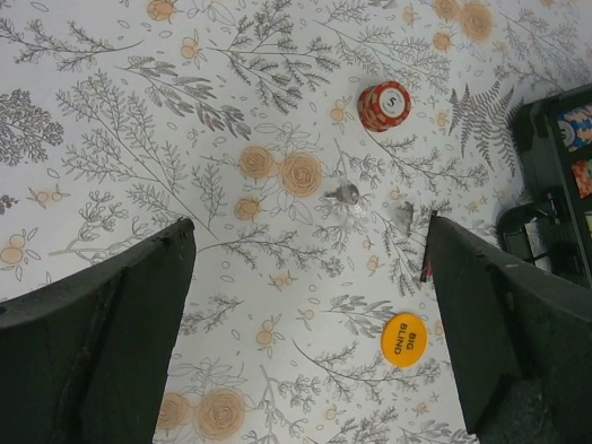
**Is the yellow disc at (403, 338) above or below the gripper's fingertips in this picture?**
below

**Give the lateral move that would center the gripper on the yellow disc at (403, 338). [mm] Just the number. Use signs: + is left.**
-84

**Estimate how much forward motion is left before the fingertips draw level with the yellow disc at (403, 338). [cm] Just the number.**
6.8

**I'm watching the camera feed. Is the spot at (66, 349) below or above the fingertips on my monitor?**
below

